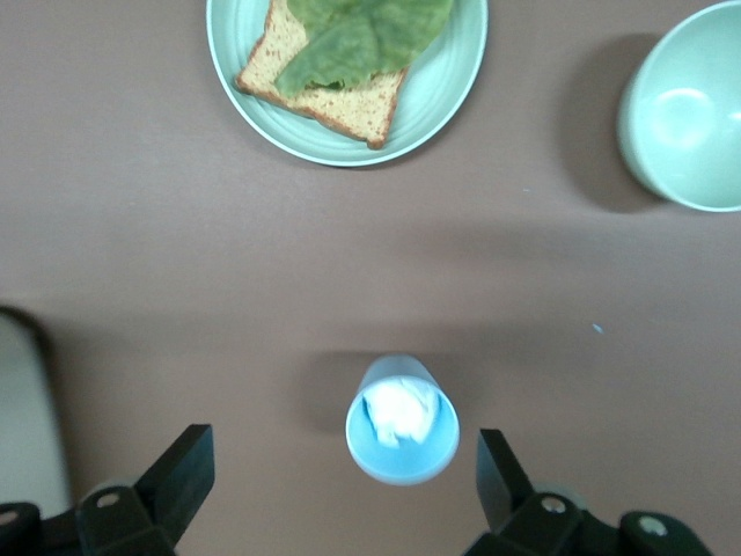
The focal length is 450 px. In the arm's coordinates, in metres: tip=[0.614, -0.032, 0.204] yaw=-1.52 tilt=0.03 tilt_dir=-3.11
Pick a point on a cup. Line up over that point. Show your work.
Cup: at (403, 419)
Going straight down, the gripper lands at: (362, 326)
Error right in the image ~ 0.031 m
Error up in the image ~ -0.064 m
Image right, in the arm's axes = (cos(yaw), sin(yaw)) = (cos(-1.52), sin(-1.52)) = (0.051, -0.999)
Image up, in the arm's axes = (-sin(yaw), cos(yaw)) = (0.999, 0.051)
Move = error right * image right + error up * image up = 0.031 * (0.051, -0.999) + (-0.064) * (0.999, 0.051) = (-0.062, -0.034) m
Target = tip + move = (0.614, -0.032) + (-0.062, -0.034) = (0.552, -0.066) m
Length of the move = sqrt((-0.062)**2 + (-0.034)**2) = 0.071 m
Lined up before the move (within 0.02 m)? 0.071 >= 0.02, so no
